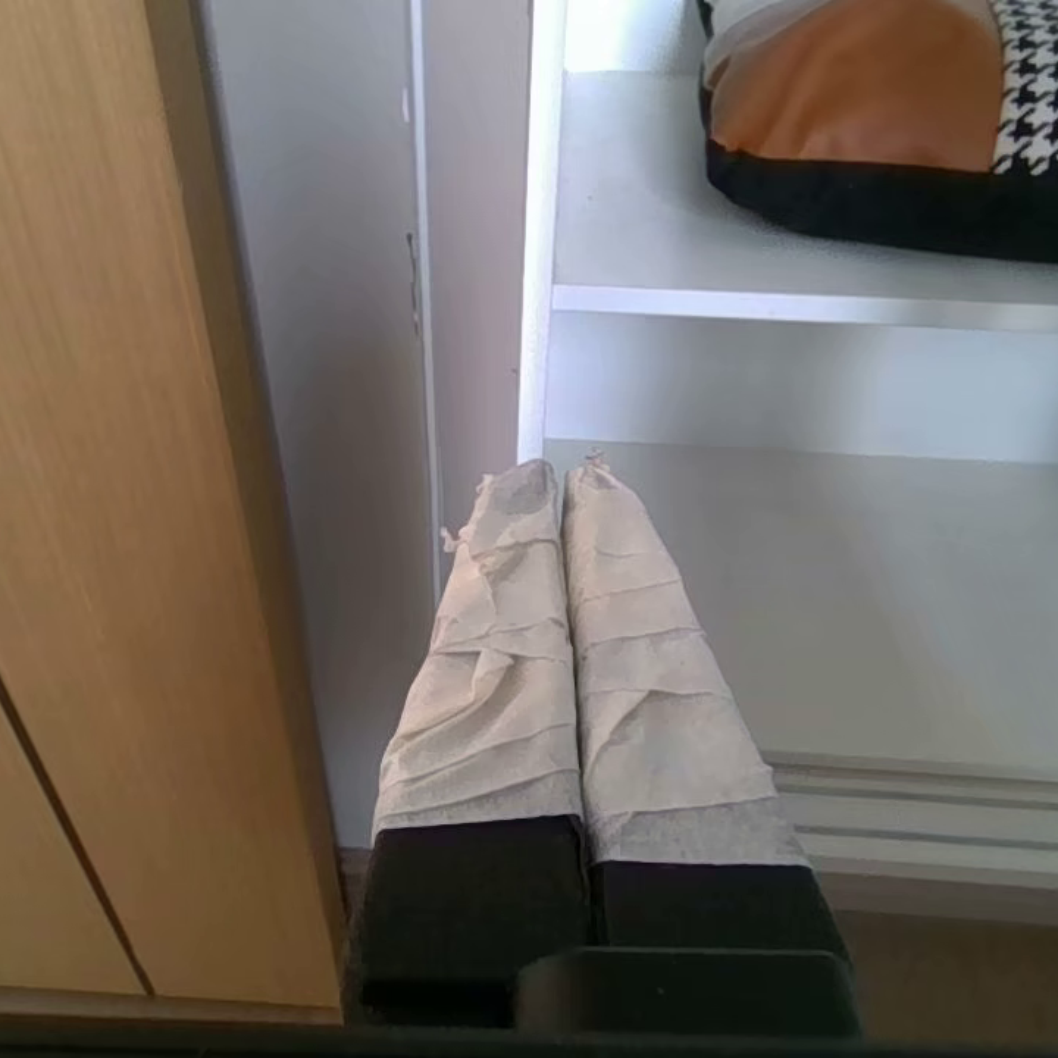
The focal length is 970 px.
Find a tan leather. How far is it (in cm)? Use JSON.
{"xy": [872, 85], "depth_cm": 56.1}
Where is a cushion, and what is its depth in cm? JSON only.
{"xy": [1021, 130], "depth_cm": 55.6}
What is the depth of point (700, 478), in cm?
110.9
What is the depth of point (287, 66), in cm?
37.7
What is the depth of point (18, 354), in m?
0.334
